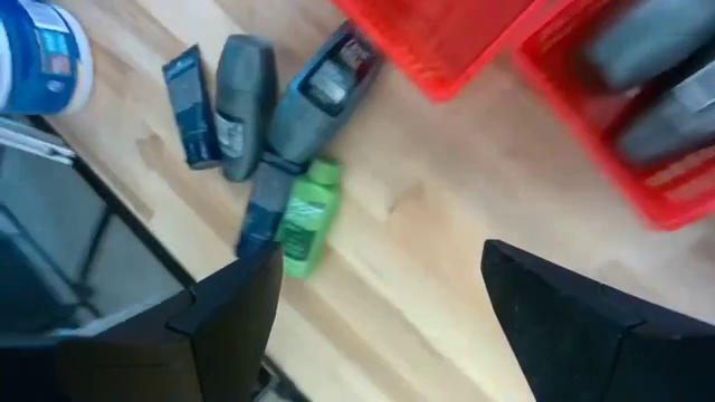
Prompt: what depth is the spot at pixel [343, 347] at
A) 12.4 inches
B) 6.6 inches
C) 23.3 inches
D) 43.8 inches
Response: A) 12.4 inches

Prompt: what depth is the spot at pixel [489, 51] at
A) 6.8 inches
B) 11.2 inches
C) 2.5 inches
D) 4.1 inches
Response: A) 6.8 inches

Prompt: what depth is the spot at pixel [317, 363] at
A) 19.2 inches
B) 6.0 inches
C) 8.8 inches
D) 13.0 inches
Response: D) 13.0 inches

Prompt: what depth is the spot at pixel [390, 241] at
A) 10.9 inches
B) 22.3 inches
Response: A) 10.9 inches

